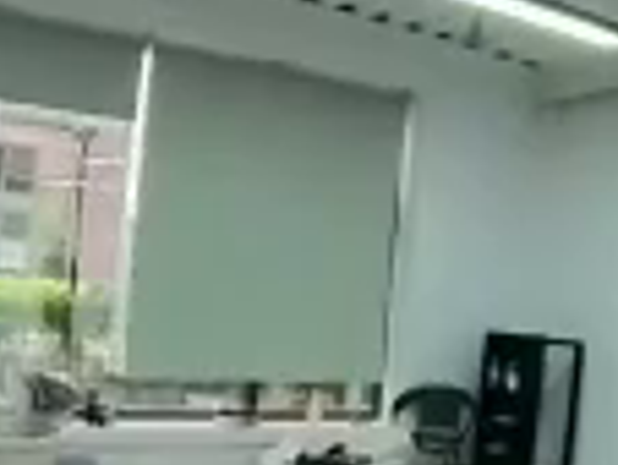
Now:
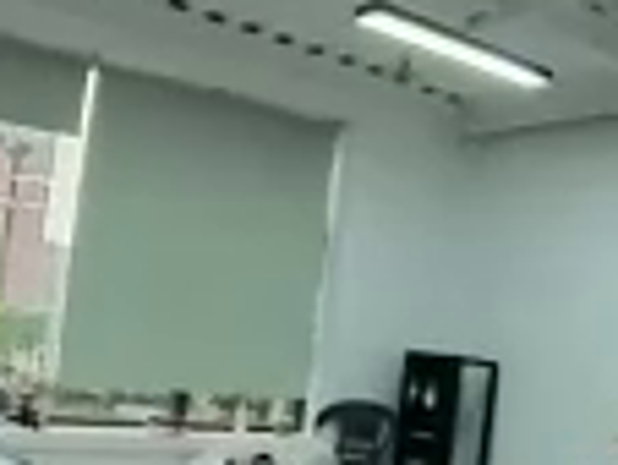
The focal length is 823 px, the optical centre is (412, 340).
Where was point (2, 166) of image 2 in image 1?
[73, 148]
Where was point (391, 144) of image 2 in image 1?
[464, 114]
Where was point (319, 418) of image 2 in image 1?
[397, 404]
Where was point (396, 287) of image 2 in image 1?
[475, 265]
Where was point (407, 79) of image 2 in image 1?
[479, 44]
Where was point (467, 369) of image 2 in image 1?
[551, 349]
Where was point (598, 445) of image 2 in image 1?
out of view
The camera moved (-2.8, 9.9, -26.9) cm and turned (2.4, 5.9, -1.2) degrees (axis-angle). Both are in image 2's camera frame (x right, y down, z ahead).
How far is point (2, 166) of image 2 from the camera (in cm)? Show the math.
In image 1: (73, 148)
Lens distortion: too large to triangulate
Depth ≈ 441.6 cm
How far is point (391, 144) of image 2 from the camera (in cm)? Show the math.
In image 1: (464, 114)
Lens distortion: small
Without the rotation = (464, 114) rotated by (-2.4, -5.9, 1.2) degrees = (383, 151)
Parallax in x = 383 - 391 = -8 px, too small to triangulate
Depth ≈ 564.9 cm
